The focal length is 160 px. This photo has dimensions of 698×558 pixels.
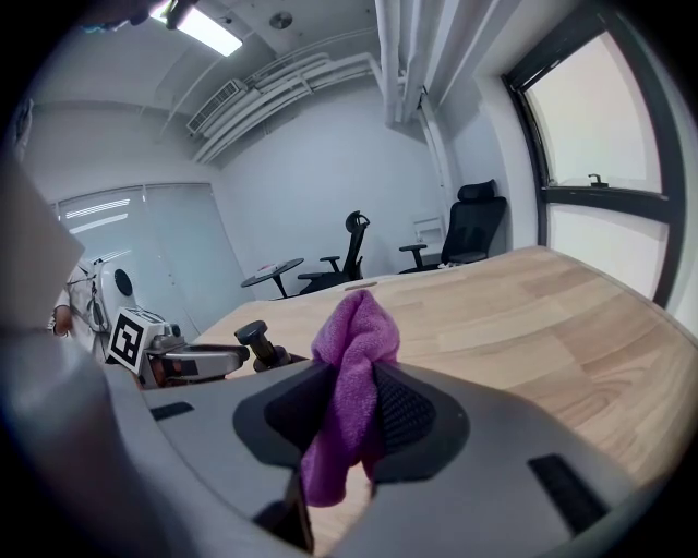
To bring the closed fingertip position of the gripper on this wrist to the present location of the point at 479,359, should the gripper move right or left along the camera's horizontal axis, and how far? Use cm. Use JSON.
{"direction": "right", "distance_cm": 18.2}

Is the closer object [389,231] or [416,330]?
[416,330]

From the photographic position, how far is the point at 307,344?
0.34 m

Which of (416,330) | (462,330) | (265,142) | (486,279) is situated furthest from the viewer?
(265,142)

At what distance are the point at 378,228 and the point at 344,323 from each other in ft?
6.59

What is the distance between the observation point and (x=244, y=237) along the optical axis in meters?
2.26

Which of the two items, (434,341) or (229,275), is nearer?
(434,341)

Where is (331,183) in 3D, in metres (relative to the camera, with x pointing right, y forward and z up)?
(-0.270, 1.858, 1.194)

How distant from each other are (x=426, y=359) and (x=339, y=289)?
0.41 m

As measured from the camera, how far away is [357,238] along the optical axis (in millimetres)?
1335

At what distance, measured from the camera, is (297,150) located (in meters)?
1.76

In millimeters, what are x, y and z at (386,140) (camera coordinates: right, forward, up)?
(395, 1570, 1645)

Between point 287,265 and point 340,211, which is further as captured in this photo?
point 340,211

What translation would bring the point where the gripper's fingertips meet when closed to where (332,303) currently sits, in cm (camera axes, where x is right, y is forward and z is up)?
(-5.6, 38.9, -1.9)

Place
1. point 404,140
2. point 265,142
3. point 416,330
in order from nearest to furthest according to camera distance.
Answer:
point 416,330 → point 404,140 → point 265,142

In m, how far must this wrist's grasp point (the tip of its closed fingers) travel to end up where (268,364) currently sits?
0.14

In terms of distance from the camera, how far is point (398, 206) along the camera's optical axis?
183.6cm

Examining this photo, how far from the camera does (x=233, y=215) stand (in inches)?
85.31

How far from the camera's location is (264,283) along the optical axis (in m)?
2.53

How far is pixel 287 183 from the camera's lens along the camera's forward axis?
1926 millimetres

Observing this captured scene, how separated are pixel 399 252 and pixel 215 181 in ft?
9.98

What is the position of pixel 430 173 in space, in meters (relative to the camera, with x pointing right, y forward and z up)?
(0.903, 1.626, 1.243)

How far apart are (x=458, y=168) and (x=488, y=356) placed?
1886 millimetres

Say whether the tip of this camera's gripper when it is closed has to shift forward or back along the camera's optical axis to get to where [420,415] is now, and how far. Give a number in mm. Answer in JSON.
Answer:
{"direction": "back", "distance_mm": 46}

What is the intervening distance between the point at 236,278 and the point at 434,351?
9.350ft

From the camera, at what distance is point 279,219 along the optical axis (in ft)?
6.91

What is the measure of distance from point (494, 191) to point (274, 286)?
2.92 meters
